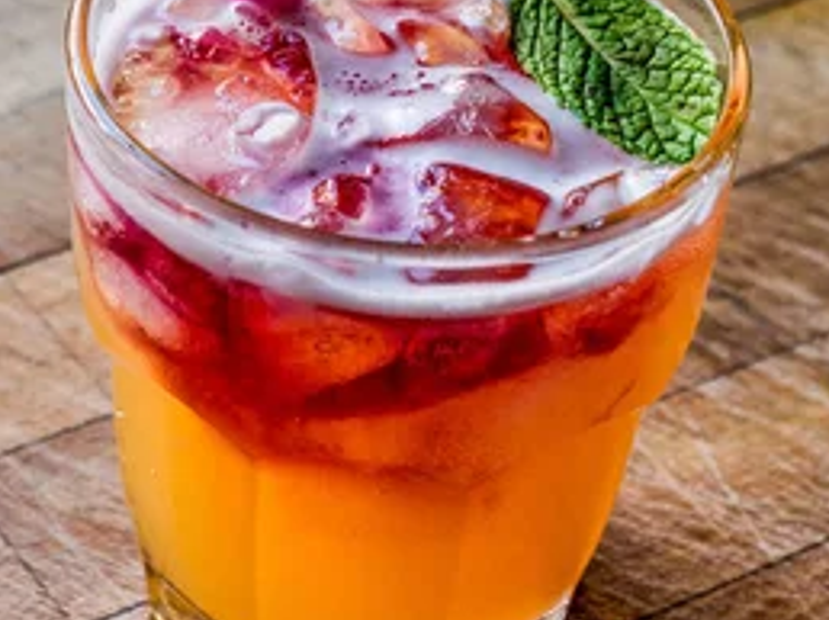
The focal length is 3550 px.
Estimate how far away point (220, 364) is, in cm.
43.6
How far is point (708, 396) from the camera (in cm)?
52.5
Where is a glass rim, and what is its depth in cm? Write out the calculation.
Location: (422, 248)
Edge pixels: (69, 49), (743, 120)
Span in the image = sqrt((743 - 69)^2 + (120 - 49)^2) = 678 px
True span: about 8.2 cm
Depth = focal length * true span / span in the image = 3550 * 8.2 / 678 = 42.9 cm
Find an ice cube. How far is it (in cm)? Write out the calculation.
Location: (216, 97)
Edge pixels: (117, 114), (313, 81)
Span in the image = sqrt((313 - 117)^2 + (114 - 81)^2) = 199 px
True span: about 2.5 cm
Depth = focal length * true span / span in the image = 3550 * 2.5 / 199 = 44.6 cm
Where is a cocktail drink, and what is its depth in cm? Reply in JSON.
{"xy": [377, 284], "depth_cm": 41.5}
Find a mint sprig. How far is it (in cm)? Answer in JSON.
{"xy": [579, 1], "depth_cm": 44.4}
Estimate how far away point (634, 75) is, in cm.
43.4
